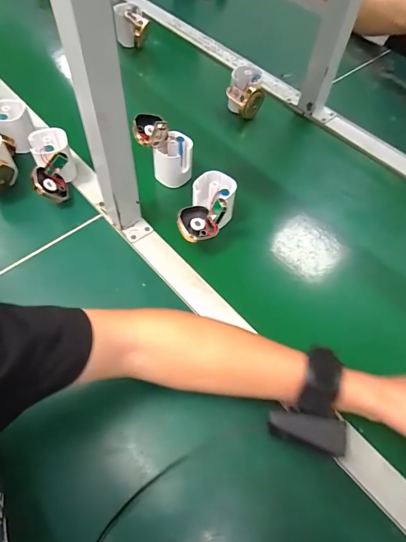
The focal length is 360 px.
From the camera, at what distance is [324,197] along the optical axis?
65.0cm

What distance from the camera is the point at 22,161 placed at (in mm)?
636

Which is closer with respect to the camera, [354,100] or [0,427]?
[0,427]

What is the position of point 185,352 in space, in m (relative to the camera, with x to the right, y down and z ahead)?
(-0.017, 0.078, 0.330)

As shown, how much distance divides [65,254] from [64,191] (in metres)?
0.11

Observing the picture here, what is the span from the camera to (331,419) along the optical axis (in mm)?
316

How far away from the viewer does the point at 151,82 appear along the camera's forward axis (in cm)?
90.0

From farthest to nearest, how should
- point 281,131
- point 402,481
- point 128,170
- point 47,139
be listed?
point 281,131 > point 47,139 > point 128,170 > point 402,481

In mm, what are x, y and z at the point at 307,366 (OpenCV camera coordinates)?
(97, 91, 331)

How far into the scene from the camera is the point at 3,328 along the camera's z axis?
250 millimetres

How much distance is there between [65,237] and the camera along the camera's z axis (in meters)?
0.53

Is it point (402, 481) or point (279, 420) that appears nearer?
point (279, 420)

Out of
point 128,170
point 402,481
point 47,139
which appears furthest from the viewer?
point 47,139

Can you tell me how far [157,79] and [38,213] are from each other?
0.52m

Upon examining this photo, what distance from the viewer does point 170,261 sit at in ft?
1.67

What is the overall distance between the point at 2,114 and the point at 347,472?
2.325 feet

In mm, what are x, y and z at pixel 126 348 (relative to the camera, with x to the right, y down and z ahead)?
(-71, 73, 323)

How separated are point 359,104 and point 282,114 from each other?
0.17 m

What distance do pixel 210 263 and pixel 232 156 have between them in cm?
24.4

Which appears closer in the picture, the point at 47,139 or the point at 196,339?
the point at 196,339

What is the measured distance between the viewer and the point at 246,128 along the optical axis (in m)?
0.72

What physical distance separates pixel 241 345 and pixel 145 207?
1.113 feet

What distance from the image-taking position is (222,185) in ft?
1.70
